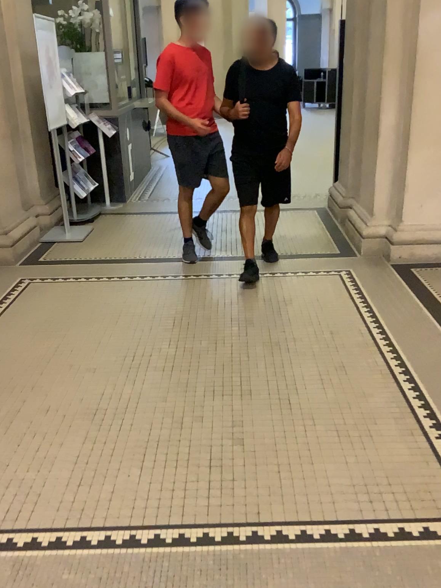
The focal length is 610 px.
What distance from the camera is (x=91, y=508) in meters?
2.12

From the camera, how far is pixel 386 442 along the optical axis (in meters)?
2.43

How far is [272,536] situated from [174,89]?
329 cm

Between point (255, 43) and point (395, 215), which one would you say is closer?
point (255, 43)

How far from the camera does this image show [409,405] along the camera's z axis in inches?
106

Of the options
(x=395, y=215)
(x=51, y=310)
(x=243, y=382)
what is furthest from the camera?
(x=395, y=215)

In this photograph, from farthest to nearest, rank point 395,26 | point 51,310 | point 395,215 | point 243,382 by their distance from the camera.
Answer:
1. point 395,215
2. point 395,26
3. point 51,310
4. point 243,382

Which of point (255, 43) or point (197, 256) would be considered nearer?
point (255, 43)

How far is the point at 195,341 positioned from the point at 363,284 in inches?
55.1

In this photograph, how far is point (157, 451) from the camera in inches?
95.9

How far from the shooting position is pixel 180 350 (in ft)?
10.7

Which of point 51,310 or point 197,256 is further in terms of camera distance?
point 197,256

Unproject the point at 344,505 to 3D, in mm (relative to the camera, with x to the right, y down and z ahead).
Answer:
(426, 730, 2083)

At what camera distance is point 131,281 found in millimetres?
4348

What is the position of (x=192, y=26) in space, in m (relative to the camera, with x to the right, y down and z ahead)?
(-0.20, -1.87, 4.29)

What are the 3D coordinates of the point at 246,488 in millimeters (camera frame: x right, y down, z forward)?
(94, 704, 2196)

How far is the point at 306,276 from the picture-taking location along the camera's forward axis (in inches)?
171

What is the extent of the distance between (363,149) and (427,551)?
365 centimetres

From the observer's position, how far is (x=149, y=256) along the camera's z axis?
4.90m

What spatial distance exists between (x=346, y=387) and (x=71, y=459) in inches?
50.5

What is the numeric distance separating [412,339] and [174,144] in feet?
7.63

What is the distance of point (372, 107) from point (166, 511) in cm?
363

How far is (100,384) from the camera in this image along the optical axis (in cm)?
295
